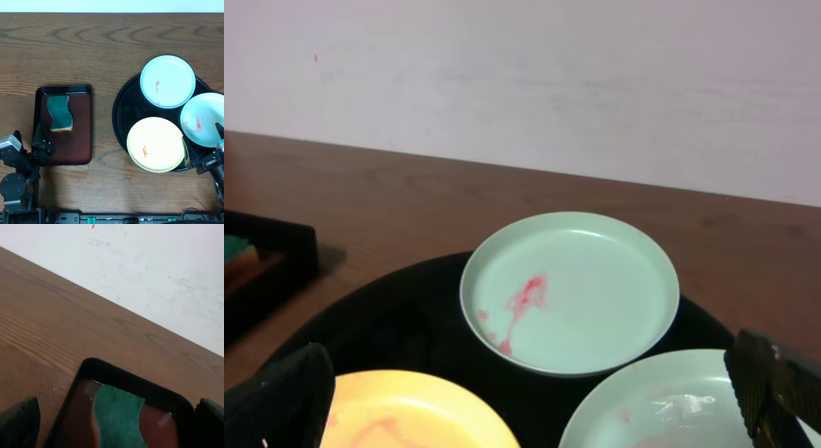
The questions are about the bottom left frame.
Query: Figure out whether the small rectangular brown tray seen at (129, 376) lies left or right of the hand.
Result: Right
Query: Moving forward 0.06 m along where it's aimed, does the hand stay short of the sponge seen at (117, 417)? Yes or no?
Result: Yes
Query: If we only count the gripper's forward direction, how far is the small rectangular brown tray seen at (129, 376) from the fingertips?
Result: 6.6 in
